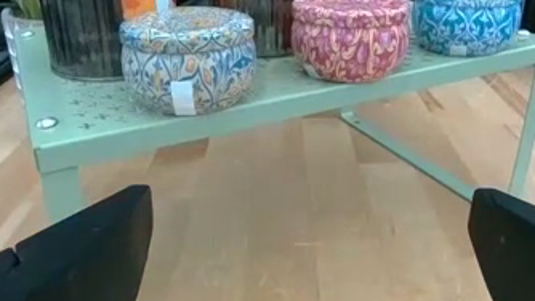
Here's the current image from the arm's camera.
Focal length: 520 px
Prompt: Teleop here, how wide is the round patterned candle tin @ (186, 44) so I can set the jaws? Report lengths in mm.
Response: 58 mm

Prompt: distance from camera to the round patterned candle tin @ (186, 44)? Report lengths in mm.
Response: 215 mm

